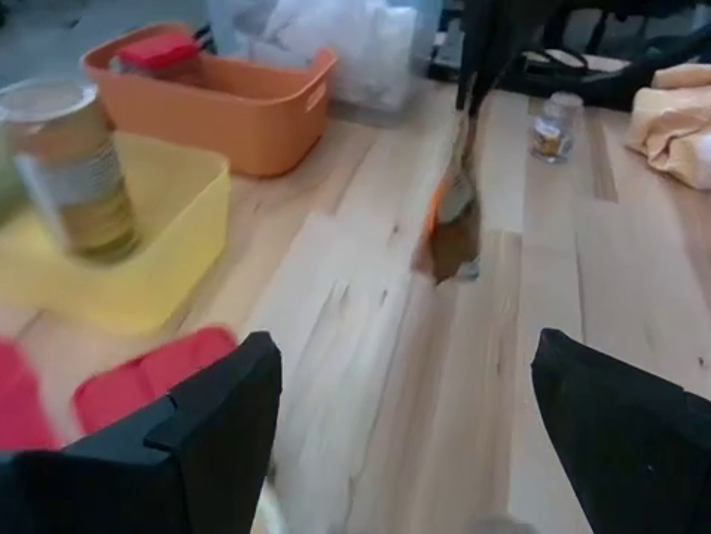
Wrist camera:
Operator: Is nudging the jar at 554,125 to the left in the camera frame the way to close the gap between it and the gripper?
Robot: yes
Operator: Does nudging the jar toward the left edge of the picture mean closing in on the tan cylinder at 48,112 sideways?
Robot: yes
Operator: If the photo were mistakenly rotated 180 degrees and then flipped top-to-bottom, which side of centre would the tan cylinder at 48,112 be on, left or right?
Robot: right
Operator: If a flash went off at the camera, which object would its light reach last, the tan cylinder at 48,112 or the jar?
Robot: the jar
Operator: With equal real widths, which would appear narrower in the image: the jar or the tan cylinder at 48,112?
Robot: the jar
